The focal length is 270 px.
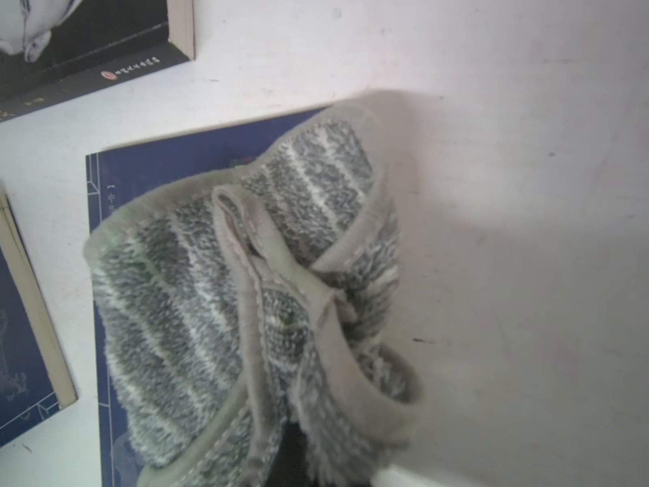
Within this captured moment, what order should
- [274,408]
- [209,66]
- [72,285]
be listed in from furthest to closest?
[72,285]
[209,66]
[274,408]

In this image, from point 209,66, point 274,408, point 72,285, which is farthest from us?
point 72,285

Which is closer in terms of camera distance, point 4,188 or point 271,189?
point 271,189

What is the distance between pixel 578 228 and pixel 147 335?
140mm

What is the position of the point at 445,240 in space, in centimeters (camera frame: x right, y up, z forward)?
(4.0, 0.1, 9.5)

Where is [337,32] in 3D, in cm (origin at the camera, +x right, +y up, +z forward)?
(0.5, 7.2, 10.1)

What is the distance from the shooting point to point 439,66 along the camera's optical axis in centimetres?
9.3

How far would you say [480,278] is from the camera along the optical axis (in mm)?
93

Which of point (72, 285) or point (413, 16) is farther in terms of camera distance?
point (72, 285)

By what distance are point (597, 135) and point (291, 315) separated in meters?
0.10

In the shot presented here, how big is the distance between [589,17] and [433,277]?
8.4cm

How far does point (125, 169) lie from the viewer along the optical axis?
129 mm

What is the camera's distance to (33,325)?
149 mm

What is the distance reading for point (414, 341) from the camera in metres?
0.10

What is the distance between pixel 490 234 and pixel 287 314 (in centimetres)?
6.9

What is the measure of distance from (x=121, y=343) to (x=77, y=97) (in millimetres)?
132

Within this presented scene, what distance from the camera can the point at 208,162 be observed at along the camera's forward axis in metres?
0.12

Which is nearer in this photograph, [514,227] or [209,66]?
[514,227]

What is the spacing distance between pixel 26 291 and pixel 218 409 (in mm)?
152

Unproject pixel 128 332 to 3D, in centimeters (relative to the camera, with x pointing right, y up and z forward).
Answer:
(-6.6, -2.8, 8.8)

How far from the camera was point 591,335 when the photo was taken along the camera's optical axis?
8.6 centimetres

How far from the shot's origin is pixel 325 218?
0.286 ft

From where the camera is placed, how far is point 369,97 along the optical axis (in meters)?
0.10
